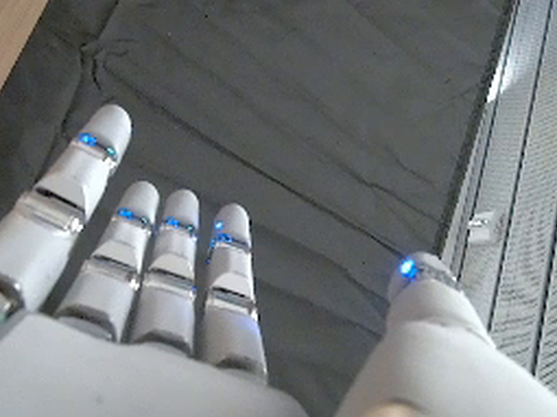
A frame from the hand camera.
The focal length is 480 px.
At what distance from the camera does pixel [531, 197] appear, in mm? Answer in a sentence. Along the camera's viewing axis, pixel [531, 197] is 1902 mm out.
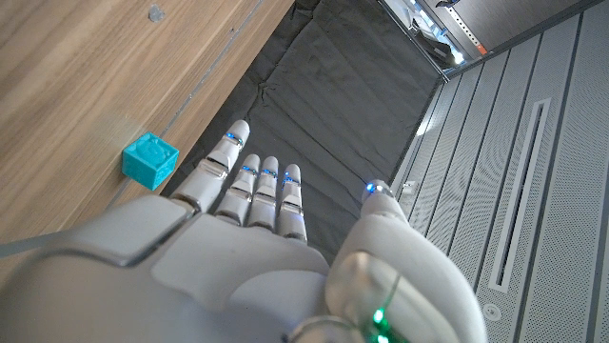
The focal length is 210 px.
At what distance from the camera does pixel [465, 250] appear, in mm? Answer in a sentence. Along the camera's viewing axis, pixel [465, 250] is 1337 mm out.
